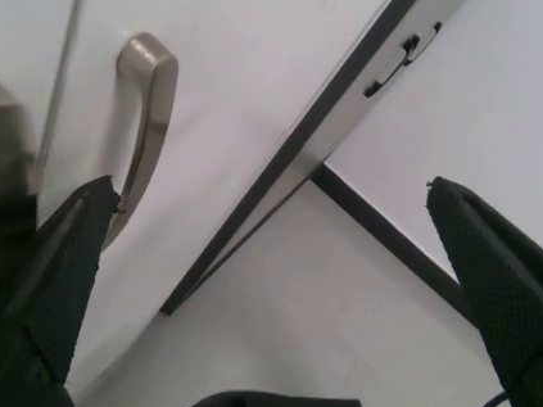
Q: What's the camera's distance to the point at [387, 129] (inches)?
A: 38.4 inches
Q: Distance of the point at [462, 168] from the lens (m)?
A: 0.952 metres
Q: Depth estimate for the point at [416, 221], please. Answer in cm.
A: 103.8 centimetres
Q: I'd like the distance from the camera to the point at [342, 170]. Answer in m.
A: 1.051 metres
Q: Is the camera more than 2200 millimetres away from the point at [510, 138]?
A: no
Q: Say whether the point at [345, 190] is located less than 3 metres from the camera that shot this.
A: yes
